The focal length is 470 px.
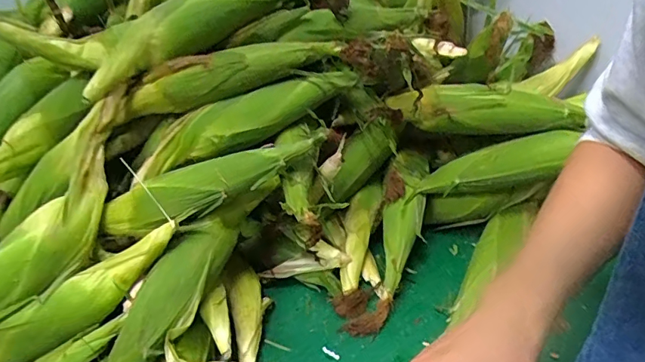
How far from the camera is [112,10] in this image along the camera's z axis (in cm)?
84.0

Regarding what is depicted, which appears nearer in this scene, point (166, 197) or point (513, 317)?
point (513, 317)

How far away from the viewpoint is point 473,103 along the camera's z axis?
623 mm

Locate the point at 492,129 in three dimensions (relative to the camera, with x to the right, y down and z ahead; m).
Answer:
(0.230, -0.070, 0.633)

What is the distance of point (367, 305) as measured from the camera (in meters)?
0.662

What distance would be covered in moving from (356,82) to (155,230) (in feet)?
1.051

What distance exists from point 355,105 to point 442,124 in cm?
12.8

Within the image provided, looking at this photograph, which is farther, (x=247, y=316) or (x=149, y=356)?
(x=247, y=316)

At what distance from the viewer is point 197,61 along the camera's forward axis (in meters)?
0.601

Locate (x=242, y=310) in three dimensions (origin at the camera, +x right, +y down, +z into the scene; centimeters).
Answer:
(-10.6, 17.0, 61.7)

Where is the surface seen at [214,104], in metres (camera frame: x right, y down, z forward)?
(-0.143, -0.102, 0.622)

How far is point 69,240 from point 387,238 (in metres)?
0.409

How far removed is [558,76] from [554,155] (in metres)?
0.129

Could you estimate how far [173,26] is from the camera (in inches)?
23.27

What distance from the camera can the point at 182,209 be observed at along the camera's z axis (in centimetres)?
56.1

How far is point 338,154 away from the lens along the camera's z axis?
0.602 meters

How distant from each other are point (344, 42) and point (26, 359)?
0.525 meters

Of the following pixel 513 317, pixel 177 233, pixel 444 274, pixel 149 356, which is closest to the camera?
pixel 513 317

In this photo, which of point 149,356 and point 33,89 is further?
point 33,89

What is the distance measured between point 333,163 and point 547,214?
0.303 meters

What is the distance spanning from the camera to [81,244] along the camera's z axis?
0.569 meters

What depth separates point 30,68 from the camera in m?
0.685

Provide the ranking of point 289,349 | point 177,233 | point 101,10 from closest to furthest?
point 177,233, point 289,349, point 101,10
